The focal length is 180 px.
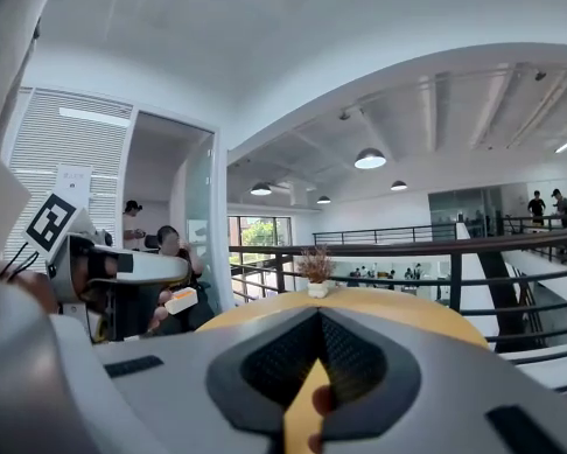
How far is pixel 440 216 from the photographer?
12.706 ft

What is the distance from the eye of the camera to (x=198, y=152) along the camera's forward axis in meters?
1.944

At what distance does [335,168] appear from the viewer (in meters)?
5.341

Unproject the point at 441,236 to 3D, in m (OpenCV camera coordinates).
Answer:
(4.517, 0.325, 3.834)

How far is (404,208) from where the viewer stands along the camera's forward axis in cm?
460.3

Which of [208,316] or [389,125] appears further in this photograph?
[389,125]

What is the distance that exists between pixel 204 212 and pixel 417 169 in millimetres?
5605

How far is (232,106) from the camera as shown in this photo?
1.879 meters

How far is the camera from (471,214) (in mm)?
3208

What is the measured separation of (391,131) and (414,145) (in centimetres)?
109.2

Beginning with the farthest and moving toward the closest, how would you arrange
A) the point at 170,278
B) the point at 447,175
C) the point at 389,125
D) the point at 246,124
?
the point at 447,175 > the point at 389,125 > the point at 246,124 > the point at 170,278

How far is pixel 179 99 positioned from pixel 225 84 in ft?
2.114

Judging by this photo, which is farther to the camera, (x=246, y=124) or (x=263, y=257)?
(x=263, y=257)

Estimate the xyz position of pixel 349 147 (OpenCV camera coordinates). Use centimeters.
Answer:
(163.4, -204.7, 402.3)

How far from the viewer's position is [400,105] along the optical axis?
242.8cm

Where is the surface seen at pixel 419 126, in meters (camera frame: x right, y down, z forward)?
(2.991, -2.306, 2.879)

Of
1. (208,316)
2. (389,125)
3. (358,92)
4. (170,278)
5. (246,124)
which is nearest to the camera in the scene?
(170,278)

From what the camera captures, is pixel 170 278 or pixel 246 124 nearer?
pixel 170 278

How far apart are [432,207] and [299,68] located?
519.7 centimetres

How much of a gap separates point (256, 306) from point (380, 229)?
5.401m

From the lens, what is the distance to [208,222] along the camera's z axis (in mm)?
1821

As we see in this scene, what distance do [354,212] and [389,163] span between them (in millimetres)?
2060

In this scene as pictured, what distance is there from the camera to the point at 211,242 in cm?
176.6
